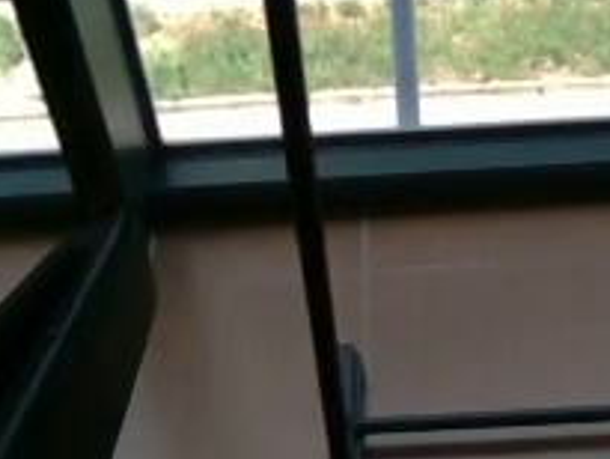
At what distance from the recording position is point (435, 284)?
1289 mm

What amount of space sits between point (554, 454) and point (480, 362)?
0.163 meters

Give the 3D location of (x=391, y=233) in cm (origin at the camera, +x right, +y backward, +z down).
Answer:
(12.6, -137.5, 0.6)

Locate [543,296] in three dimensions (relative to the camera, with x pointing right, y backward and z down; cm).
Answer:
(31.5, -124.8, 8.7)

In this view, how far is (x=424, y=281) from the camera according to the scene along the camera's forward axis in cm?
129.7

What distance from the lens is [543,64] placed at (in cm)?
136.0

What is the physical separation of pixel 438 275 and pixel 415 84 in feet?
0.945

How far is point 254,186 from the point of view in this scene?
1.407 meters

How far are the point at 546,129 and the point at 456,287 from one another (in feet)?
0.981

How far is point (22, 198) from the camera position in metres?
1.429

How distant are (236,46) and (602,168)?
1.755ft

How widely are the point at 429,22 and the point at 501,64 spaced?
0.122 metres

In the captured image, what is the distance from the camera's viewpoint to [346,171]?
4.588ft

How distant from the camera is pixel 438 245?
134.8 centimetres

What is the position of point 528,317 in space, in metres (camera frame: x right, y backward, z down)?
(0.289, -1.224, 0.112)

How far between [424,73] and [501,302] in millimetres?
358

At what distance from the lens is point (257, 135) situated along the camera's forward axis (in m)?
1.456

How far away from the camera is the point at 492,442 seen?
3.574 feet
